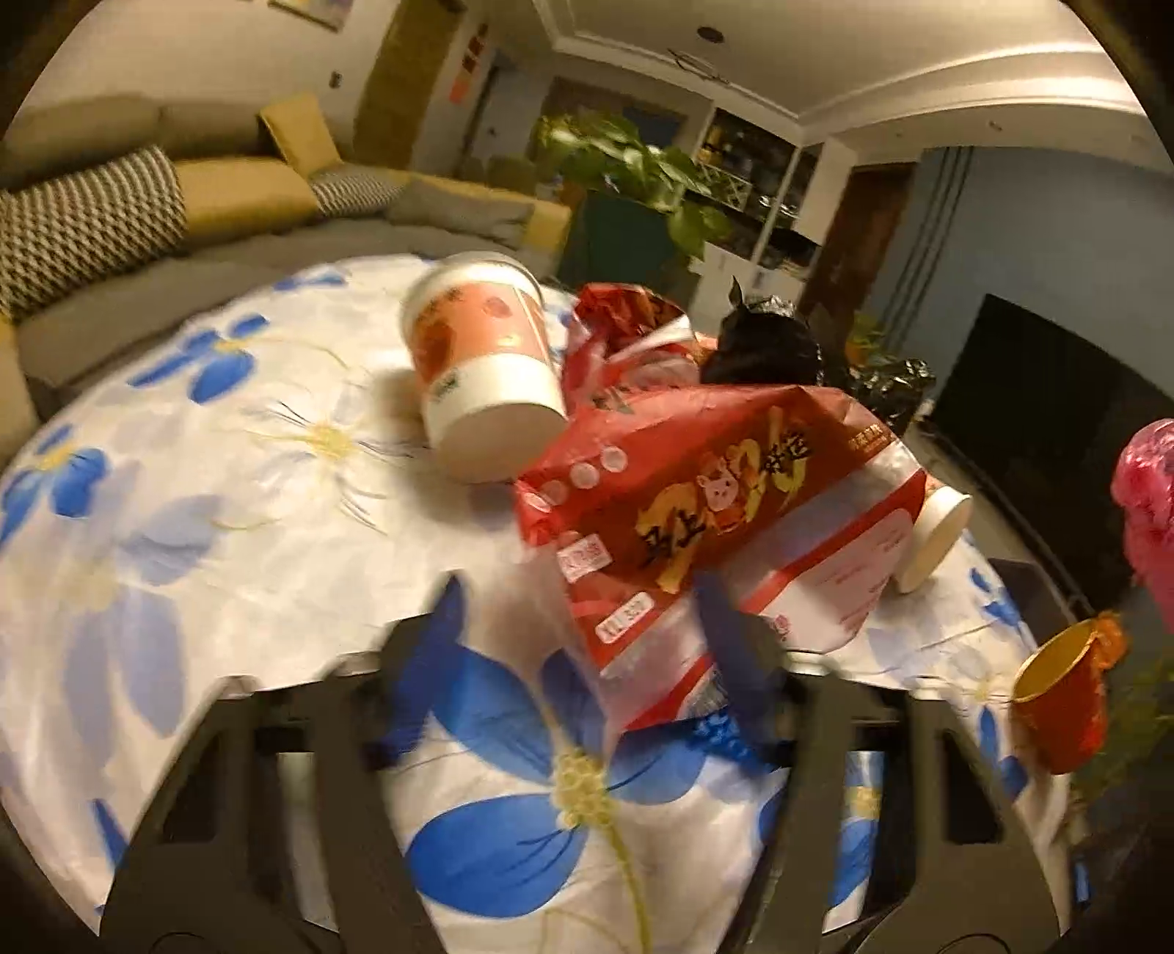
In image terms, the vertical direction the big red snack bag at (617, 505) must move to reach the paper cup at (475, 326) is up.
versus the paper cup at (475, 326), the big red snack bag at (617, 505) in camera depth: closer
